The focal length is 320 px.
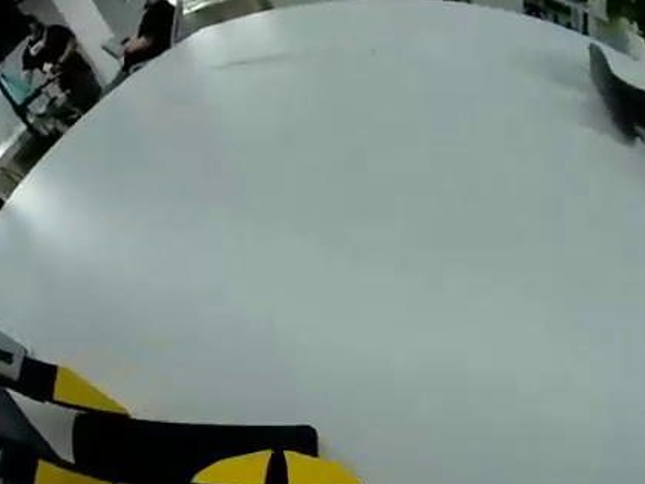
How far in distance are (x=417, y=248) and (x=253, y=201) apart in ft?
0.412

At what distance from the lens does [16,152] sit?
1.237 m

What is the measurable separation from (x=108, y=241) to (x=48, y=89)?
2108 mm

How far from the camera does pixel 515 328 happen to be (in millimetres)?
146

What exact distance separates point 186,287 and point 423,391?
6.31 inches

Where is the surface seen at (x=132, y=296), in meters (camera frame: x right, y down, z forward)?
(-0.139, 0.037, 0.206)

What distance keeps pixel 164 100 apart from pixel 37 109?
1798mm

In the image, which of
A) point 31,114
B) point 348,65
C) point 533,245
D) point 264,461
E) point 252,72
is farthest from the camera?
point 31,114

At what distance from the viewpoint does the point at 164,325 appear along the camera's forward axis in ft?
0.607

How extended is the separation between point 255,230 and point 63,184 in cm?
40.7

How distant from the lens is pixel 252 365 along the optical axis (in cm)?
15.9

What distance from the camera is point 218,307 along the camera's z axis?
0.187 meters

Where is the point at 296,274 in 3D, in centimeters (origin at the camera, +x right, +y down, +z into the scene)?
(-1.5, 2.0, 19.1)

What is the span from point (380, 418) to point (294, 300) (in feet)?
0.265

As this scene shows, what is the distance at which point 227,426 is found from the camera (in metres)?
0.129

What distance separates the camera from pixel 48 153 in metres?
0.566

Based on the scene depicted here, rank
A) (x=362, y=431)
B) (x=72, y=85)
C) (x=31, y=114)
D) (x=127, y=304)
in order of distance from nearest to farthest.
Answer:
1. (x=362, y=431)
2. (x=127, y=304)
3. (x=31, y=114)
4. (x=72, y=85)

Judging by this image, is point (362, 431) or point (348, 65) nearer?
point (362, 431)

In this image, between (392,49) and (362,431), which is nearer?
(362,431)

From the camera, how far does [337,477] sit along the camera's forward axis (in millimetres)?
75

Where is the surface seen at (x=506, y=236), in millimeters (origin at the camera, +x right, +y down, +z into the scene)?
(117, -8, 183)

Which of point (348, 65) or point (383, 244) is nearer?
point (383, 244)

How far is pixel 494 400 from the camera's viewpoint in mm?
126
